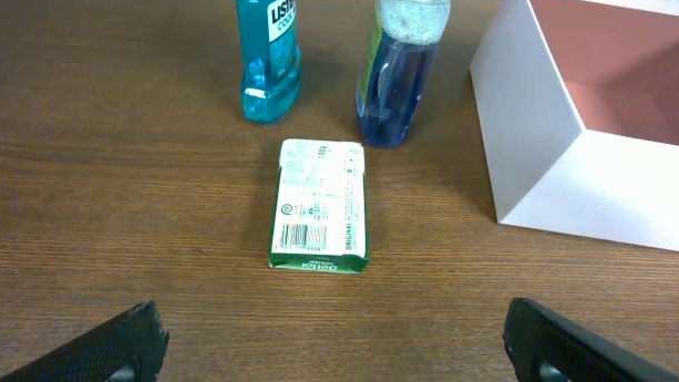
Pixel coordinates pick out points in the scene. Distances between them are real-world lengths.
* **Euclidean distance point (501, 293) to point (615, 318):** 72 mm
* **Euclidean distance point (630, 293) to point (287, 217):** 228 mm
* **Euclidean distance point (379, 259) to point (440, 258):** 41 mm
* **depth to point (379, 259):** 229 mm
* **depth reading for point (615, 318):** 221 mm
